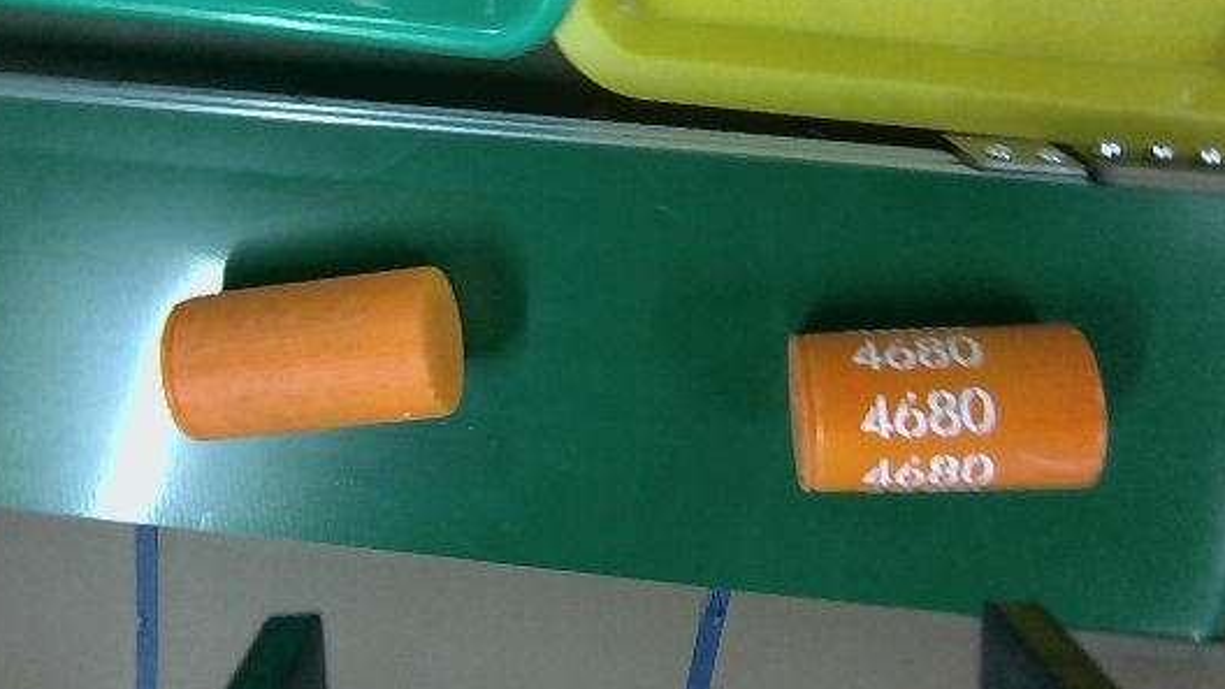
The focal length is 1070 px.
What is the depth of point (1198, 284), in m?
0.323
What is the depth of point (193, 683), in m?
0.482
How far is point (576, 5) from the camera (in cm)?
34.6
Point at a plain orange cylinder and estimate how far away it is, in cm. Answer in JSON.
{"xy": [363, 349], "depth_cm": 31.2}
